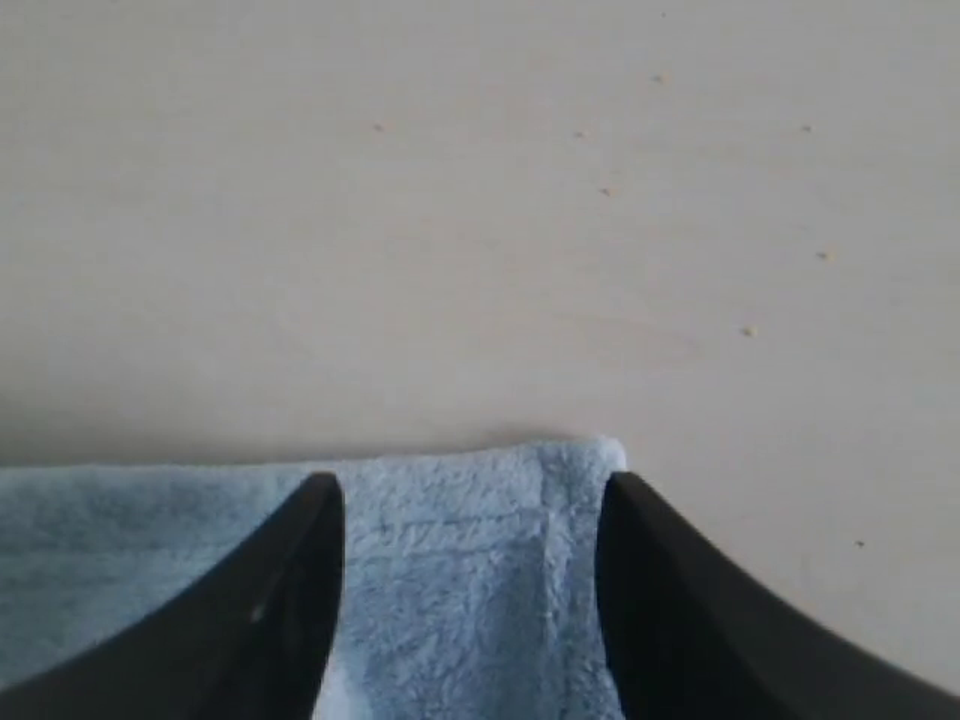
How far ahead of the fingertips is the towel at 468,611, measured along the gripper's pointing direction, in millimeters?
~20 mm
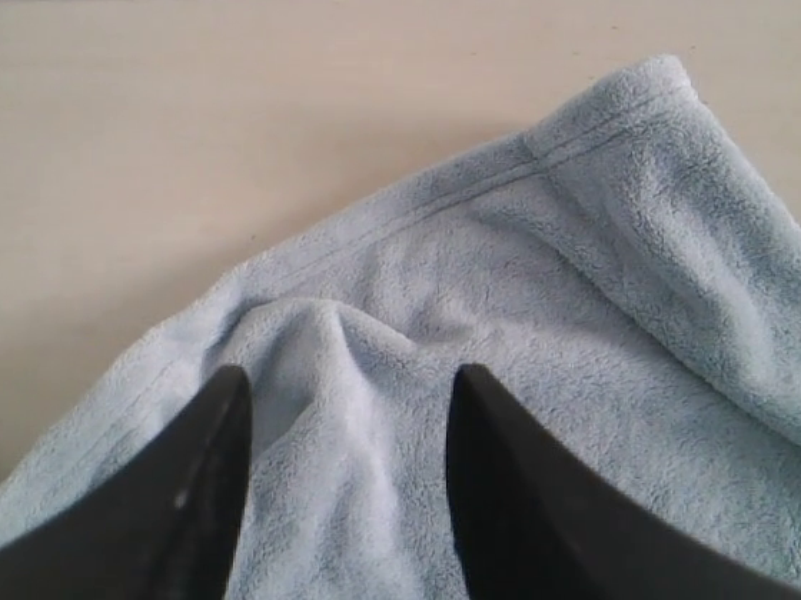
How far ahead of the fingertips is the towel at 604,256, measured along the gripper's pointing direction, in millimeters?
~179 mm
